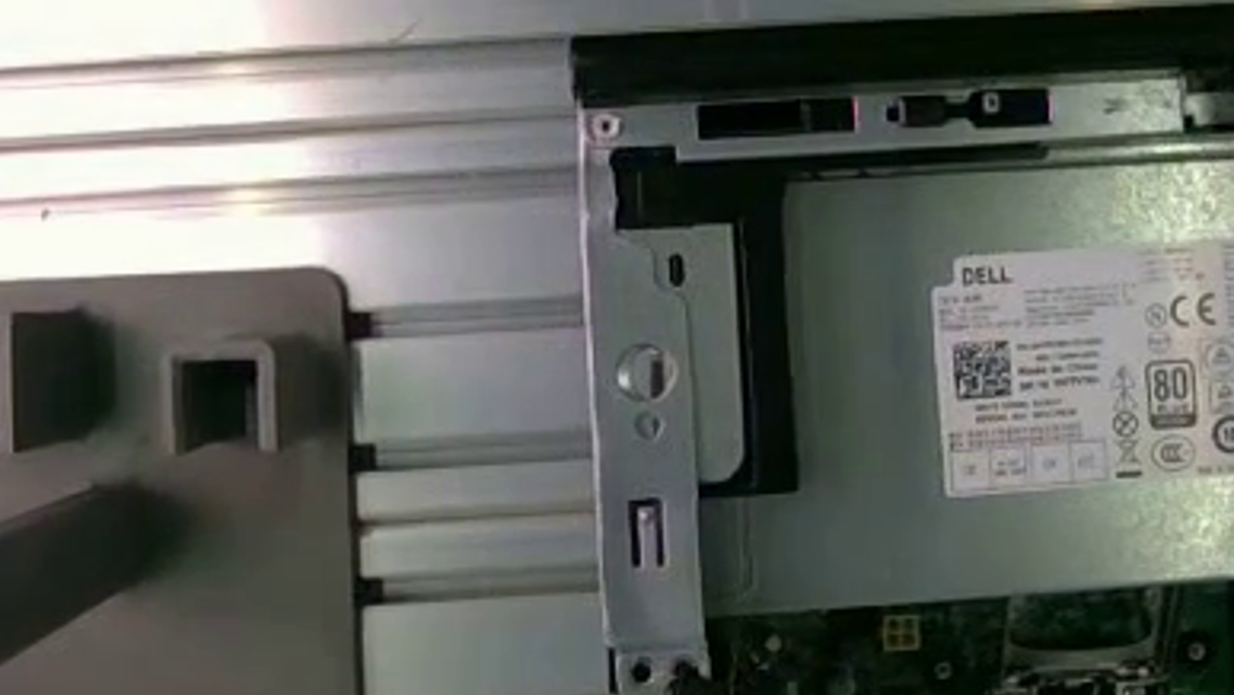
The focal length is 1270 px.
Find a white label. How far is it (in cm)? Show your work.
Pixel: (1159, 358)
Edges: (1140, 250), (1157, 475)
Span in the image = sqrt((1157 - 1140)^2 + (475 - 250)^2) = 226 px
True span: about 4.1 cm
Depth = focal length * true span / span in the image = 1270 * 4.1 / 226 = 23.0 cm
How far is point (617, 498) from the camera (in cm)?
20.9
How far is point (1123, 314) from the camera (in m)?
0.226
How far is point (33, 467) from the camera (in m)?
0.369
